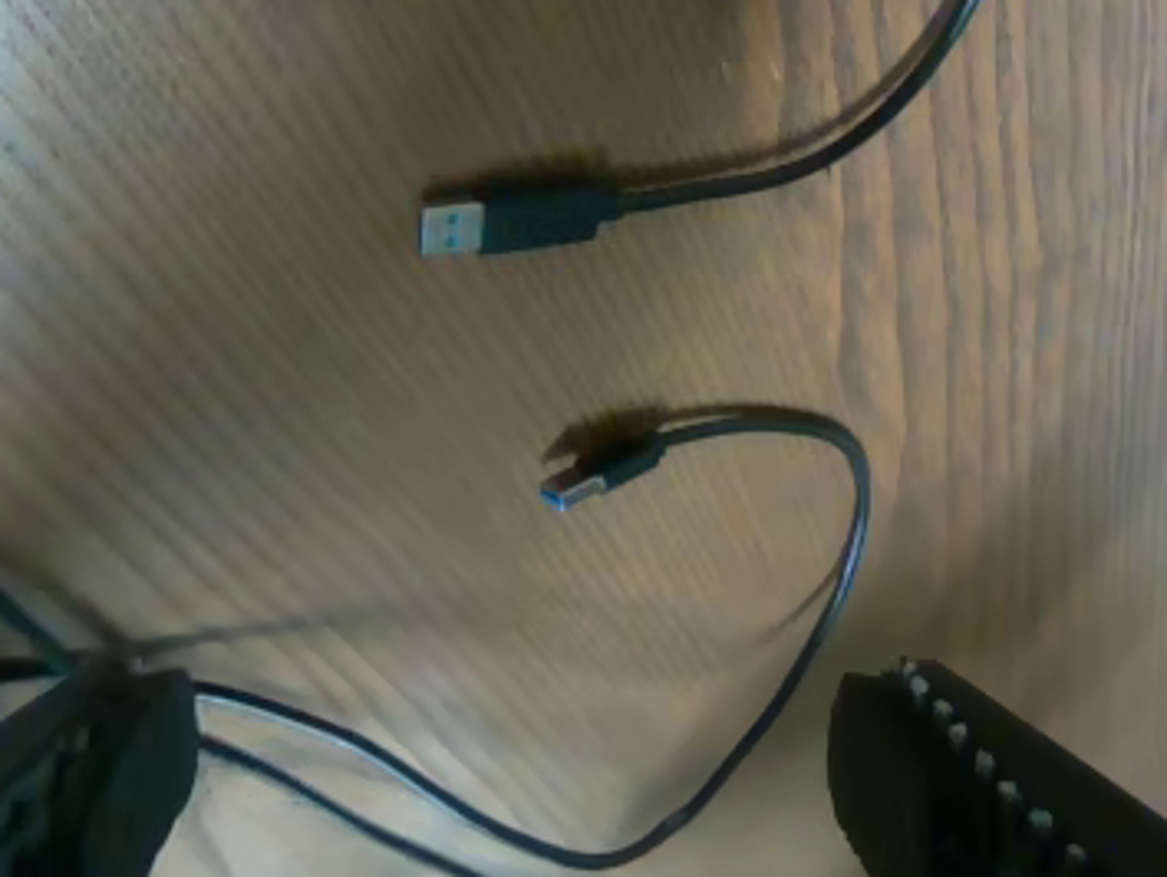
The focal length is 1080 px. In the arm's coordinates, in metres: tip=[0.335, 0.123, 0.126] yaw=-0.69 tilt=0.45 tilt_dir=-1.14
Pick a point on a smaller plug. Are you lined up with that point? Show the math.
Smaller plug: at (591, 463)
Going straight down, the gripper lands at: (219, 112)
Gap right in the image: about 0.080 m
Gap up in the image: about -0.116 m
Image right, in the arm's axes = (cos(yaw), sin(yaw)) = (cos(-0.69), sin(-0.69)) = (0.771, -0.637)
Image up, in the arm's axes = (-sin(yaw), cos(yaw)) = (0.637, 0.771)
Move = gap right * image right + gap up * image up = 0.080 * (0.771, -0.637) + (-0.116) * (0.637, 0.771) = (-0.012, -0.140) m
Target = tip + move = (0.335, 0.123) + (-0.012, -0.140) = (0.323, -0.017) m
Distance to move = sqrt((-0.012)^2 + (-0.140)^2) = 0.141 m
Lined up (within 0.02 m)? 0.141 >= 0.02, so no
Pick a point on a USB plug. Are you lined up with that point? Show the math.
USB plug: at (512, 225)
Going straight down, the gripper lands at: (219, 112)
Gap right in the image: about 0.056 m
Gap up in the image: about -0.034 m
Image right, in the arm's axes = (cos(yaw), sin(yaw)) = (cos(-0.69), sin(-0.69)) = (0.771, -0.637)
Image up, in the arm's axes = (-sin(yaw), cos(yaw)) = (0.637, 0.771)
Move = gap right * image right + gap up * image up = 0.056 * (0.771, -0.637) + (-0.034) * (0.637, 0.771) = (0.022, -0.062) m
Target = tip + move = (0.335, 0.123) + (0.022, -0.062) = (0.357, 0.061) m
Distance to move = sqrt(0.022^2 + (-0.062)^2) = 0.066 m
Lined up (within 0.02 m)? 0.066 >= 0.02, so no
